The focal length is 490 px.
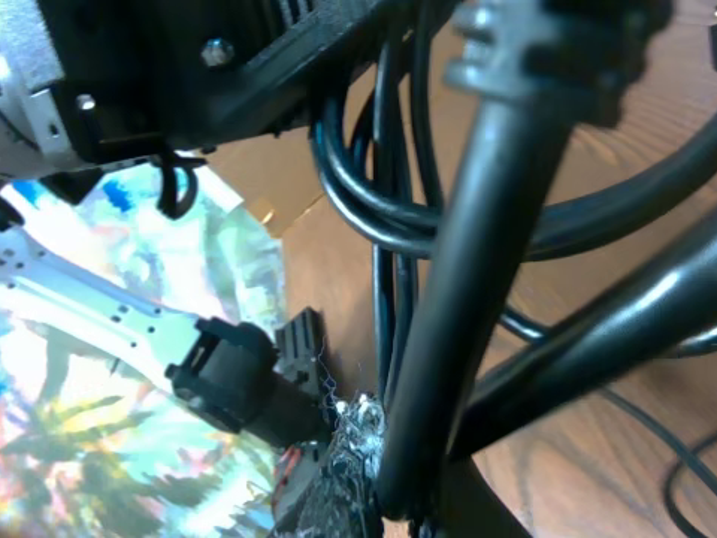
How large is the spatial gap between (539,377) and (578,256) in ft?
1.36

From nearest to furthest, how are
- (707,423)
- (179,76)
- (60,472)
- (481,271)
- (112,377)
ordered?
(481,271) < (179,76) < (707,423) < (112,377) < (60,472)

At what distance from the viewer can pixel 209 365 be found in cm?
43.1

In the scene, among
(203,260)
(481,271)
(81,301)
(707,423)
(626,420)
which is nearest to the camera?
(481,271)

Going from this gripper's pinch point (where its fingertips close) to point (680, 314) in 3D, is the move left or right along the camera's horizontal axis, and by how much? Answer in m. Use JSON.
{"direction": "right", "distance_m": 0.029}

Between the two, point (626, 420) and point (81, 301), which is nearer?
point (626, 420)

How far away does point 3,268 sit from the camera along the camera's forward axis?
410mm

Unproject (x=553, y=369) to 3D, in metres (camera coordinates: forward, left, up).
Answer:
(0.062, -0.025, -0.013)

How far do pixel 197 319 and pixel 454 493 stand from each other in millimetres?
420

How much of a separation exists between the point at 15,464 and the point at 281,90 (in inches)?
59.05

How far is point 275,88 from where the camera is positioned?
0.410 feet

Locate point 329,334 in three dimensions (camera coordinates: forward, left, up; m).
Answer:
(0.648, 0.038, -0.086)

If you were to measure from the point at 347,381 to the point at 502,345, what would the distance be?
7.66 inches

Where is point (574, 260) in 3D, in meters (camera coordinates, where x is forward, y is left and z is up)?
(0.437, -0.200, 0.008)

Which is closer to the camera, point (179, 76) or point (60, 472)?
point (179, 76)

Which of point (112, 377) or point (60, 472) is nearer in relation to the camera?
point (112, 377)

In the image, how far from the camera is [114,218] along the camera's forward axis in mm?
988

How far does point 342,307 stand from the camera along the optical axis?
26.28 inches

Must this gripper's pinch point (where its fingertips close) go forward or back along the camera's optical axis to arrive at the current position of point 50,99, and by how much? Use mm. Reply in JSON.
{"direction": "forward", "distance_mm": 22}

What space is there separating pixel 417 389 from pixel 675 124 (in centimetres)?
52.8

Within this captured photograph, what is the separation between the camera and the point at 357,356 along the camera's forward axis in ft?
1.87

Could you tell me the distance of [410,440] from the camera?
66mm

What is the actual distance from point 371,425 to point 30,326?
4.098 feet

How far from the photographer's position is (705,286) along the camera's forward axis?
47 mm

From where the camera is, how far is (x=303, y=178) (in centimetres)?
98.7

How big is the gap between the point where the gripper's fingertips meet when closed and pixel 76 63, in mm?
114

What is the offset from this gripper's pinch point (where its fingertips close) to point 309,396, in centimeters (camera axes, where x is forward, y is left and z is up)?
(41.0, 5.4, -9.7)
